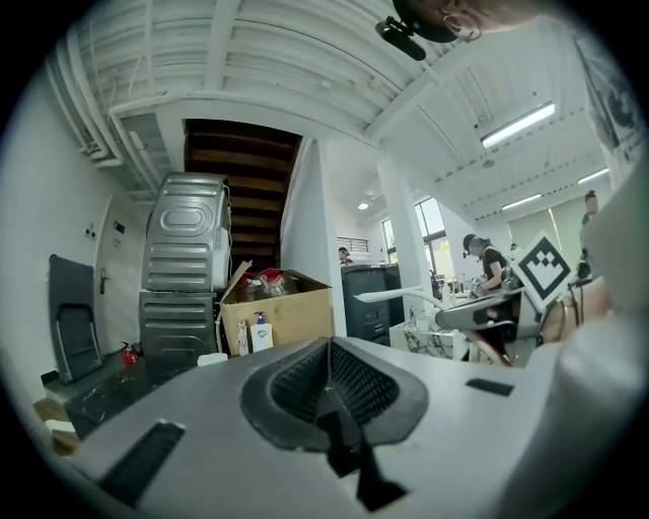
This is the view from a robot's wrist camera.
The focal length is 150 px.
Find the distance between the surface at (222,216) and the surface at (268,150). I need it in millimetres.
1048mm.
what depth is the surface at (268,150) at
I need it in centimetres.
147.2cm.
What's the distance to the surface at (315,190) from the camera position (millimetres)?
1395mm.
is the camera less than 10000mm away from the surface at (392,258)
Yes.
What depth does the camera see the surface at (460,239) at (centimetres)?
442.1cm.
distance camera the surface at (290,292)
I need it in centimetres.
100.6cm.
